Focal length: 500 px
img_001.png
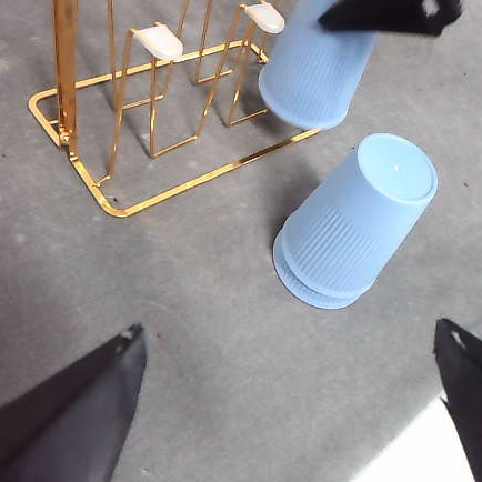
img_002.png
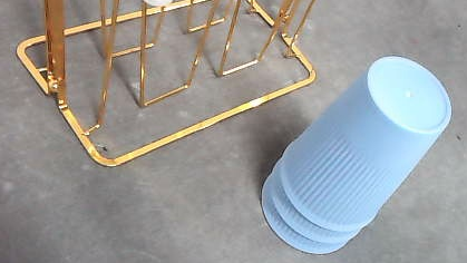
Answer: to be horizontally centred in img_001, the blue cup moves left.
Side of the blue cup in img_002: right.
